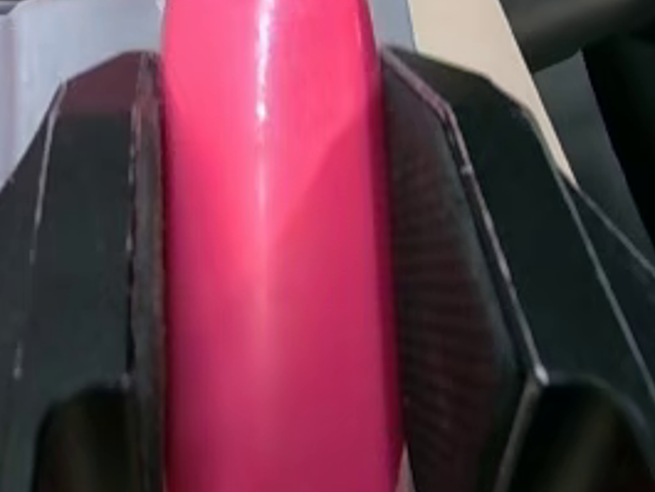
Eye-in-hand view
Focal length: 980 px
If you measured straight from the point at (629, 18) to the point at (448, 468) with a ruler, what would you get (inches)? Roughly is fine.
12

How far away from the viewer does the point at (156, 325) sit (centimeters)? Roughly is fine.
7

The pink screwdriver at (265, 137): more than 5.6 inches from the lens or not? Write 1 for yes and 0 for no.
0

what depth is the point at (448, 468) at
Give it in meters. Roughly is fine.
0.07

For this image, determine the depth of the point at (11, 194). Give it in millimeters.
68

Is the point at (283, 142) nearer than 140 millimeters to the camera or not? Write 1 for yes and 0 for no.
1

